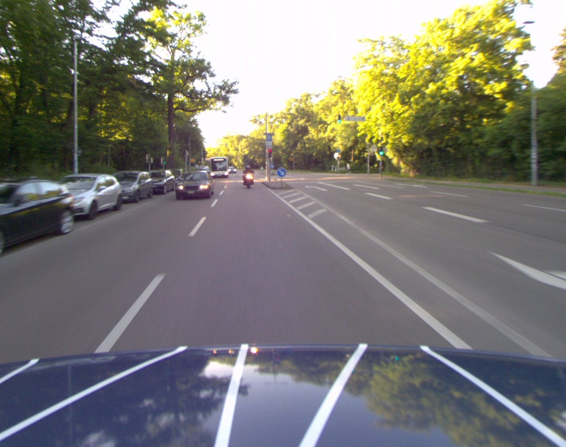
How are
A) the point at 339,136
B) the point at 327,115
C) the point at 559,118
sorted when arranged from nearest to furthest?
1. the point at 559,118
2. the point at 339,136
3. the point at 327,115

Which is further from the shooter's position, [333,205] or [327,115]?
[327,115]

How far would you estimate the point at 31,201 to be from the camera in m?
7.06

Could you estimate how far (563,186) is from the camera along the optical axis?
18.3 metres

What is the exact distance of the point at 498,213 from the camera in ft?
35.5

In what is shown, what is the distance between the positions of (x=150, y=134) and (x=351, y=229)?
1704 inches

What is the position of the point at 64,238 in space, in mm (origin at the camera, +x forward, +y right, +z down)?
(8217, -5422, 364)

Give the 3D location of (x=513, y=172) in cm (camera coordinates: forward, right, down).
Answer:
(2248, 1362, -322)

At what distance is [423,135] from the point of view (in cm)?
3314

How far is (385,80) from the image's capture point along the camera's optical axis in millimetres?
36434

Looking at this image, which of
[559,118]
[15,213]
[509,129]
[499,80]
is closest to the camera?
[15,213]

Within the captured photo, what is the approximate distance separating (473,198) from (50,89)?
25257 millimetres

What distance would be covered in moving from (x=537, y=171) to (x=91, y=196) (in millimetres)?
21215

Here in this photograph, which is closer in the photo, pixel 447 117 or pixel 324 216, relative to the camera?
pixel 324 216

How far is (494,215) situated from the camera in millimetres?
10428

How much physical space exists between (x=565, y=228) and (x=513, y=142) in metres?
16.0

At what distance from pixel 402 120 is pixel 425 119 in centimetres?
631

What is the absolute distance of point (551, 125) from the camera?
1822 cm

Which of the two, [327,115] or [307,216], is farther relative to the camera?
[327,115]

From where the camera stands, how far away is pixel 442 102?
25345 mm

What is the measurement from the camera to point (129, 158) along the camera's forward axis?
4722cm

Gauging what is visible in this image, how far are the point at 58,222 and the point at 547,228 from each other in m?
11.2

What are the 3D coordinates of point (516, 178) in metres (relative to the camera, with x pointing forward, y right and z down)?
(21.87, 13.40, -2.82)
